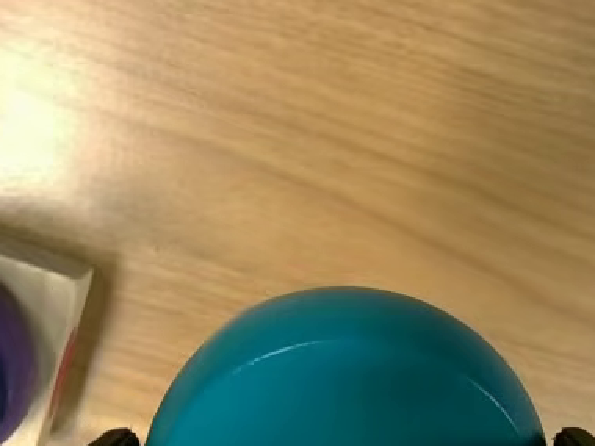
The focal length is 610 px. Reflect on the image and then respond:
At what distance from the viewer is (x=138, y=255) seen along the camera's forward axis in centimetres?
22.6

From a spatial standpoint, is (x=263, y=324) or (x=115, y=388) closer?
(x=263, y=324)

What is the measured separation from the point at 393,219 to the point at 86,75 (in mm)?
116

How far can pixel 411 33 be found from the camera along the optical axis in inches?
7.93

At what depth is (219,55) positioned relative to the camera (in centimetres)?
20.5

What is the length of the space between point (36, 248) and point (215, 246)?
6.3cm

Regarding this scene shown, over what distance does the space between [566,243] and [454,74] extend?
3.03 inches

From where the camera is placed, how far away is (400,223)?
22.1cm

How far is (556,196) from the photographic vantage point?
216 mm

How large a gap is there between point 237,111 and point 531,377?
0.155 m

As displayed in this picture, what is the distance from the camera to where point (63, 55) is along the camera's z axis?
0.207 m

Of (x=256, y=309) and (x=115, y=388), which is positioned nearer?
(x=256, y=309)

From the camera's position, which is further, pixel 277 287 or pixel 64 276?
pixel 277 287

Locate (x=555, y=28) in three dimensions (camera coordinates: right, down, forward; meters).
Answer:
(0.087, -0.065, 0.200)

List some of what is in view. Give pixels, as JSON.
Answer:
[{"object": "light blue ring", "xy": [340, 404]}]

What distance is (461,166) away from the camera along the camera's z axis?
214 millimetres

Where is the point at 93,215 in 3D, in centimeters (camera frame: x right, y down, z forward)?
(-7.2, -0.3, 22.2)

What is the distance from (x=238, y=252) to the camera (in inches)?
8.87
